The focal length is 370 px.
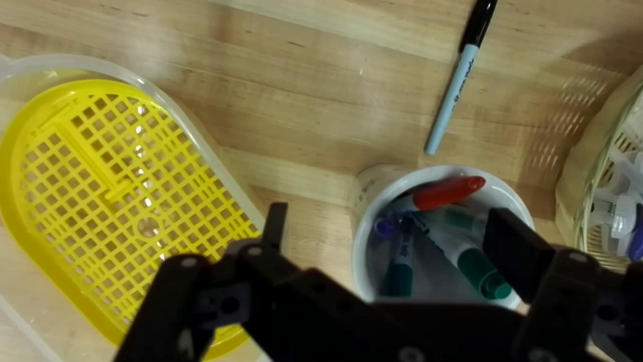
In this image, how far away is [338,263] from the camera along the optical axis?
31.6 centimetres

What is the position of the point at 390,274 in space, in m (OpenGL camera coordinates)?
(0.036, -0.049, -0.194)

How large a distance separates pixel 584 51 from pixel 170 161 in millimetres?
340

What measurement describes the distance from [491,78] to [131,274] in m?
0.33

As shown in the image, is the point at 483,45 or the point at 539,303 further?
the point at 483,45

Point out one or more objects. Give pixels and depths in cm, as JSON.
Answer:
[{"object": "red marker", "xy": [448, 192], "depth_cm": 16.8}, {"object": "perforated yellow tray", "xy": [116, 211], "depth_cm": 29.1}, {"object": "green marker", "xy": [477, 269], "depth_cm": 18.0}]

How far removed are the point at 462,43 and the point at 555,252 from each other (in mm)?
212

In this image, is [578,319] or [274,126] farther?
[274,126]

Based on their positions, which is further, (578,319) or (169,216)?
(169,216)

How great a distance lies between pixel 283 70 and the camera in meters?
0.29

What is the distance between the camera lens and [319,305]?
0.278 ft

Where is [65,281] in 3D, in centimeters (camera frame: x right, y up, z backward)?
(-20.1, -7.9, -28.9)

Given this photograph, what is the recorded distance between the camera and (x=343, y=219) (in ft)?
1.02

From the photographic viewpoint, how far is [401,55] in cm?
29.0

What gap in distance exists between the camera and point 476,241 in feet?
0.63

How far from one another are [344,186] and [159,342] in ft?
0.77

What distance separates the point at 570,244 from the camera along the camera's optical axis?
266 mm

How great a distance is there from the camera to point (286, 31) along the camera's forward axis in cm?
28.3
